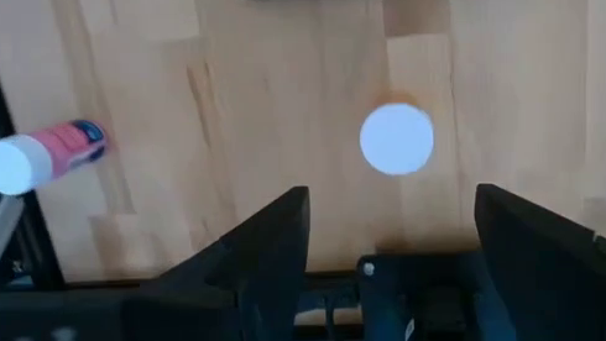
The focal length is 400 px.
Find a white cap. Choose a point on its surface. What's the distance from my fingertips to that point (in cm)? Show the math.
Where the fingertips would meet: pixel (397, 204), depth ≈ 10.9 cm
White cap: pixel (15, 161), depth ≈ 26.5 cm
Forward = object depth - fingertip depth = 26.5 - 10.9 = 15.6 cm
Right of the fingertips ≈ -23.9 cm
Down from the fingertips ≈ -0.2 cm
Straight-line distance = √(forward² + right² + down²) = √(15.6² + (-23.9)² + (-0.2)²) = 28.5 cm
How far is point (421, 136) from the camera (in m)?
0.246
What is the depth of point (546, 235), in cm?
7.5
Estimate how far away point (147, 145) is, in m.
0.342
